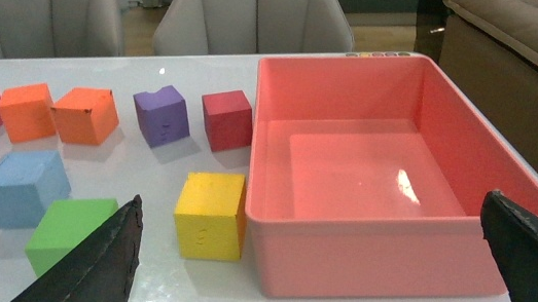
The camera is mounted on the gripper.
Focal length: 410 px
Estimate how much forward motion is left before the fingertips draw even with the blue block @ (26, 187). [centimeters] Digits only.
24.7
How far left or right should I steer the arm to line up with the blue block @ (26, 187) in centimeters? Digits only. Count right as positive.
-25.1
